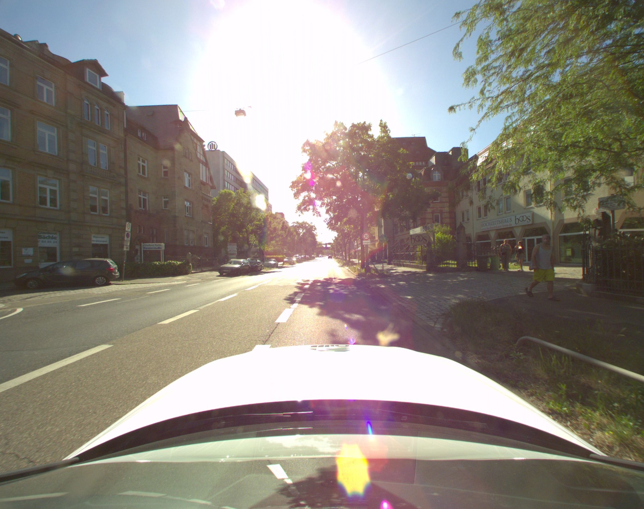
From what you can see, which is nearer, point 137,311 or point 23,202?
point 137,311

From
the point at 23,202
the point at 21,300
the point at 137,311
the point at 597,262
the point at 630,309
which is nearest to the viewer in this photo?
the point at 630,309

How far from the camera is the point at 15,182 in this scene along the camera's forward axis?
52.3ft

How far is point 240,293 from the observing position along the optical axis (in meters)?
10.7

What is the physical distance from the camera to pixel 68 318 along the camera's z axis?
7.00 meters

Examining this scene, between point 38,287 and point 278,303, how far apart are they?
1512 centimetres

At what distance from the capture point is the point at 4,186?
1621cm

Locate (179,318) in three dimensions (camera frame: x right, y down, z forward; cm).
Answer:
(-387, 169, 635)

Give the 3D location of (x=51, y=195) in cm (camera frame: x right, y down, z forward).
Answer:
(-2067, -426, 1813)

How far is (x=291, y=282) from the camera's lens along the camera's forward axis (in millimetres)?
14512

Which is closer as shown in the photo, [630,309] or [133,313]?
[630,309]

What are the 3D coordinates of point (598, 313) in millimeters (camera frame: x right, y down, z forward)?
(5572, 1211, 4938)

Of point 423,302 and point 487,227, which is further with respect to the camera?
point 487,227

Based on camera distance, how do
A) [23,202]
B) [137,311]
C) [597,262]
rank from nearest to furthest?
[597,262] → [137,311] → [23,202]

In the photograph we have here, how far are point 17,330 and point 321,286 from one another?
31.7 ft

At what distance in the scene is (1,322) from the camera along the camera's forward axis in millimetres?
6880

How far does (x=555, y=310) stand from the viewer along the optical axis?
538 cm

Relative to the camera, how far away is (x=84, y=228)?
63.4 ft

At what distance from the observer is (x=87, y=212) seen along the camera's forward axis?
1957cm

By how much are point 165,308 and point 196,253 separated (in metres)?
25.6

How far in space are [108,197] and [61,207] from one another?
11.3 ft

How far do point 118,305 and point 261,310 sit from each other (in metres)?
6.18

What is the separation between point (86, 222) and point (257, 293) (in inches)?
761
